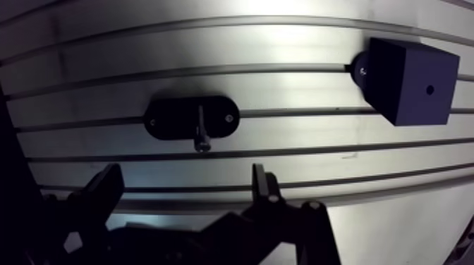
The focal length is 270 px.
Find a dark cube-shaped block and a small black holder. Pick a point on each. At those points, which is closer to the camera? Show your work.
Dark cube-shaped block: pixel (412, 69), depth ≈ 19.5 cm
Small black holder: pixel (199, 119), depth ≈ 26.2 cm
Comparison: 19.5 < 26.2
Closer to the camera: dark cube-shaped block
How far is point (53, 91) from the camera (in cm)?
27.6
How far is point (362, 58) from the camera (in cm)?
25.3
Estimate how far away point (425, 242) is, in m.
0.399
